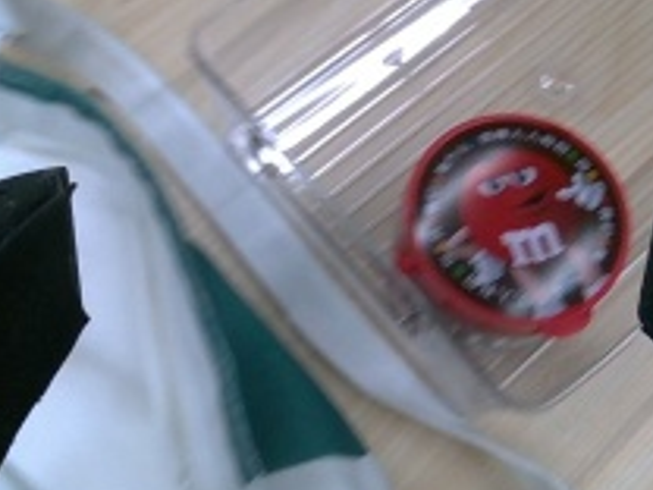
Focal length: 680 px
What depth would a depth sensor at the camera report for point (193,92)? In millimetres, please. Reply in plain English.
Point (193,92) is at a depth of 296 millimeters.
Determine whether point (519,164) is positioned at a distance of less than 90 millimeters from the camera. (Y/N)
N.
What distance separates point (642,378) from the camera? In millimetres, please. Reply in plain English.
Seen from the camera, point (642,378) lies at a depth of 261 millimeters.
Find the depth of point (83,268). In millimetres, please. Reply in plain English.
Along the camera's viewing axis, point (83,268) is 229 millimeters out.
